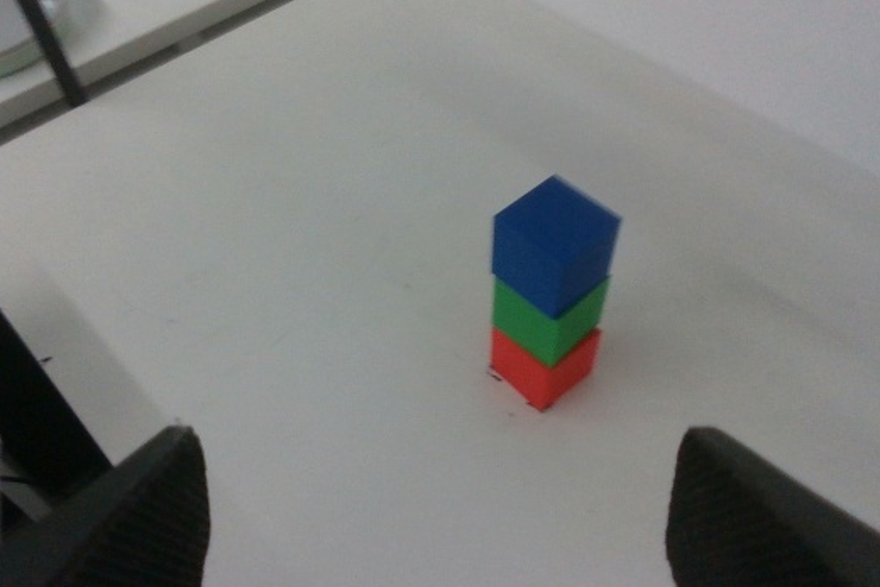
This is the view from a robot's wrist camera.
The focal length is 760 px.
Q: Please say whether the blue cube at (554, 239) is too wide for gripper fingers that open to 1.3 inches.
A: yes
Q: To put the small matte red cube at (542, 383) at the blue cube at (554, 239), which way in the frame must it move? Answer with up or down.
A: up
Q: In the image, should the small matte green cube at (545, 334) move up or down to reach the blue cube at (554, 239)?
A: up
